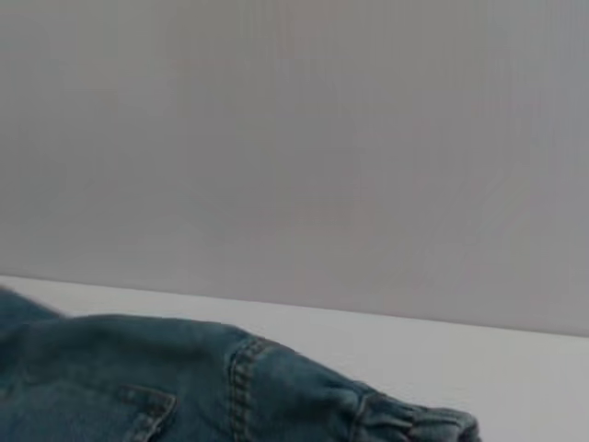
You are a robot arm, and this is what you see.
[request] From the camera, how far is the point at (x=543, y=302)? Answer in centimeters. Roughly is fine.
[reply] Its depth is about 35 cm.
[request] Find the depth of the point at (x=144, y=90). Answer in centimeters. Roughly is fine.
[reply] I'd estimate 39 cm.
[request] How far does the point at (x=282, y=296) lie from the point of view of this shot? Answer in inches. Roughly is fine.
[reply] 16 in, roughly.
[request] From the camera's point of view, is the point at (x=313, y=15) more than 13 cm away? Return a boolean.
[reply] True
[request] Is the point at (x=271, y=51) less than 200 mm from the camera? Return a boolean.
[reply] False
